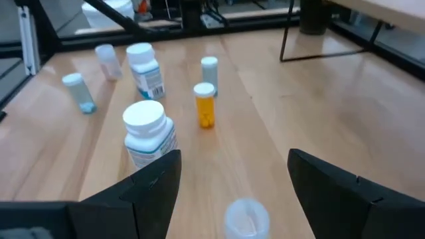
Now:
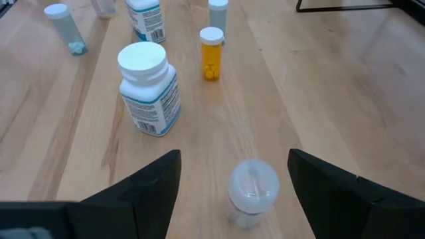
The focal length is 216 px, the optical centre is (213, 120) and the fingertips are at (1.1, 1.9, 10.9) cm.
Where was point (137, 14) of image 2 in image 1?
[140, 76]
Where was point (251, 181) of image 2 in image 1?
[248, 220]
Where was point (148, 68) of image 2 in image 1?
[149, 122]
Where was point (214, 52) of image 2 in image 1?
[207, 104]
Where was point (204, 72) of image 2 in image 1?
[200, 121]
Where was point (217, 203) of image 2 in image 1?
out of view
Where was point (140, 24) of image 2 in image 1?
[143, 84]
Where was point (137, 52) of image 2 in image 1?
[139, 109]
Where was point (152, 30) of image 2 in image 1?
[153, 88]
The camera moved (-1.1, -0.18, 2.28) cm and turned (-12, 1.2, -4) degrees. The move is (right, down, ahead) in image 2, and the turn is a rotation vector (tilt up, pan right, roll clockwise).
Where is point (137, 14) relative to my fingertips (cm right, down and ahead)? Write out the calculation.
In image 1: (140, 76)
Lens distortion: small
Corrected for the turn = (140, 76) rotated by (12, -1.2, 4) degrees = (135, 20)
Shift in y = 20 - 14 = 6 px, too small to triangulate
Estimated depth: about 28.6 cm
Right of the camera: about -10.1 cm
Down from the camera: about -14.3 cm
Offset = (right, down, depth) - fingertips = (-10.1, -14.3, 28.6) - (1.1, 1.9, 10.9) = (-11.2, -16.2, 17.7) cm
Would the fingertips close on that exact spot? no
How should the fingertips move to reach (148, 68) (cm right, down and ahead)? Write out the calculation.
In image 1: (149, 122)
Lens distortion: small
Corrected for the turn = (149, 122) rotated by (12, -1.2, 4) degrees = (144, 71)
Shift in x = 144 - 148 = -4 px, too small to triangulate
Estimated depth: about 17.1 cm
Right of the camera = (x - centre x) * depth / focal length = (148 - 213) * 17.1 / 216 = -5.1 cm
Down from the camera = (y - centre y) * depth / focal length = (68 - 120) * 17.1 / 216 = -4.1 cm
Offset = (right, down, depth) - fingertips = (-5.1, -4.1, 17.1) - (1.1, 1.9, 10.9) = (-6.2, -6.0, 6.2) cm
Would the fingertips close on that exact spot? no
